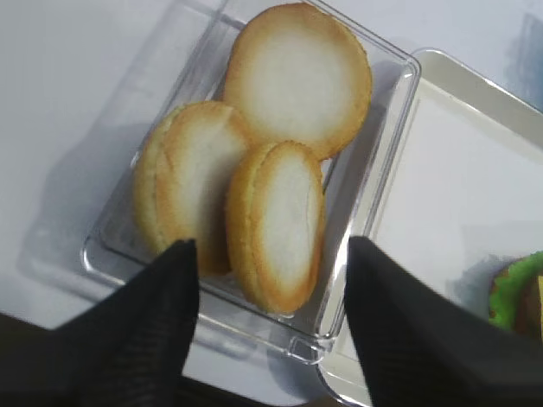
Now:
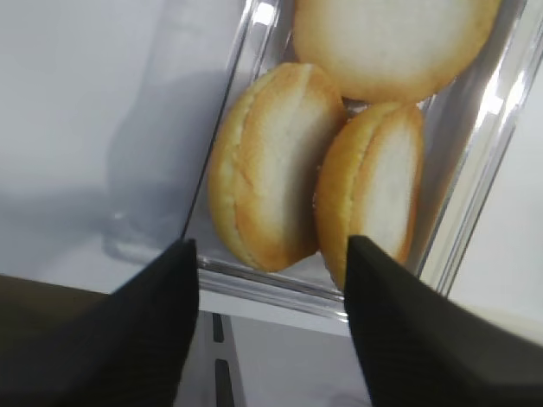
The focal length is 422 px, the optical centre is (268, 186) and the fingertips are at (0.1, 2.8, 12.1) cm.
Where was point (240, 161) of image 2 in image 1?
[165, 144]
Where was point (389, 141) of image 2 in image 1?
[289, 162]
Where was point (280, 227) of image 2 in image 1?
[194, 225]
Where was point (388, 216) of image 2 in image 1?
[289, 231]
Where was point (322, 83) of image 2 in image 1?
[241, 126]
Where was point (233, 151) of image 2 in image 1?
[162, 135]
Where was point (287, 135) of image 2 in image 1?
[208, 148]
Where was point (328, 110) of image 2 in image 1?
[245, 150]
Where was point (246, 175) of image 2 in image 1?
[169, 159]
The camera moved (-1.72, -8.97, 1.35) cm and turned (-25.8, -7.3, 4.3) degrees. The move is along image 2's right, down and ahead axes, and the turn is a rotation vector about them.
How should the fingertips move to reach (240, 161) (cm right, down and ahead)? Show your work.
Match in image 1: (165, 144)
Lens distortion: small
Without the rotation = (165, 144) rotated by (25.8, 7.3, -4.3) degrees = (199, -61)
Disparity in y = -61 - 161 = -222 px
Pixels from centre = -61 - 186 = -247 px
Depth = (focal length * move down - pixels from centre * move ahead) / disparity = (422 * (-8.97) - (-247) * 1.35) / (-222) = (-3785.34 - (-333.45)) / (-222) = -3451.89 / (-222) = 15.5 cm
Right of the camera = (x - centre x) * depth / focal length = (240 - 268) * 15.5 / 422 = -1.0 cm
Down from the camera = (y - centre y) * depth / focal length = (161 - 186) * 15.5 / 422 = -0.9 cm
Offset = (right, down, depth) - fingertips = (-1.0, -0.9, 15.5) - (0.1, 2.8, 12.1) = (-1.1, -3.7, 3.4) cm
Between the fingers? no
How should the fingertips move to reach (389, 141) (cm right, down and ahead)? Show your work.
Match in image 1: (289, 162)
Lens distortion: small
Without the rotation = (289, 162) rotated by (25.8, 7.3, -4.3) degrees = (341, -55)
Disparity in y = -55 - 141 = -196 px
Pixels from centre = -55 - 186 = -241 px
Depth = (focal length * move down - pixels from centre * move ahead) / disparity = (422 * (-8.97) - (-241) * 1.35) / (-196) = (-3785.34 - (-325.35)) / (-196) = -3459.99 / (-196) = 17.7 cm
Right of the camera = (x - centre x) * depth / focal length = (389 - 268) * 17.7 / 422 = 5.1 cm
Down from the camera = (y - centre y) * depth / focal length = (141 - 186) * 17.7 / 422 = -1.9 cm
Offset = (right, down, depth) - fingertips = (5.1, -1.9, 17.7) - (0.1, 2.8, 12.1) = (5.0, -4.7, 5.6) cm
Between the fingers? no
